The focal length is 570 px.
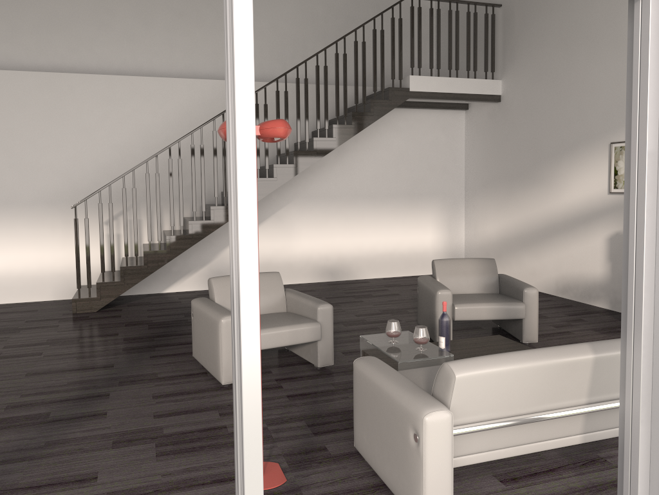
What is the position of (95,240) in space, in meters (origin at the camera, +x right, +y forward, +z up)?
(-3.17, 7.74, -0.20)

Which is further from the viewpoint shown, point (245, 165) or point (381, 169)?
point (381, 169)

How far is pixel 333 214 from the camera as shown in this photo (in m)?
8.79

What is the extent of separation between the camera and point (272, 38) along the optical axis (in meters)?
9.33

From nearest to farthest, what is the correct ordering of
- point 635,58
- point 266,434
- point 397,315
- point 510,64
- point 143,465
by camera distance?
1. point 635,58
2. point 143,465
3. point 266,434
4. point 397,315
5. point 510,64

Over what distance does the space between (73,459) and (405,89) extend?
248 inches

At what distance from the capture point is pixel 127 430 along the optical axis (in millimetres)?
3480

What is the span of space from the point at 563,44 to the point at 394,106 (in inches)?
89.0

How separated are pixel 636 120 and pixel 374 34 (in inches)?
238

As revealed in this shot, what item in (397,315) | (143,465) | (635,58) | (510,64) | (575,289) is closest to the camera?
(635,58)

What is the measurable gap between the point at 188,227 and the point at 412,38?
4020 mm

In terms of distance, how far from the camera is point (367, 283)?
28.3 feet

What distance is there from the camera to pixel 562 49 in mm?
7206

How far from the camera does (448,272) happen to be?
5736mm

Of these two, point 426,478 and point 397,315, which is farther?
point 397,315

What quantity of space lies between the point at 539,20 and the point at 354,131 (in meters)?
2.87

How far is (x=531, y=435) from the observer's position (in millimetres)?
2672

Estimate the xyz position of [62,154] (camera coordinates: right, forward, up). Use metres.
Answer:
(-3.53, 7.55, 0.94)

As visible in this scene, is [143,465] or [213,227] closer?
[143,465]

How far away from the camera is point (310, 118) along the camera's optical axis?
859 centimetres

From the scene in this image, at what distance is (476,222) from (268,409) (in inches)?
244

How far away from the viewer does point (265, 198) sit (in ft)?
27.7

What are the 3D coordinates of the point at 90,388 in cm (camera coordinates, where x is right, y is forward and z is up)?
(-177, 422, -121)
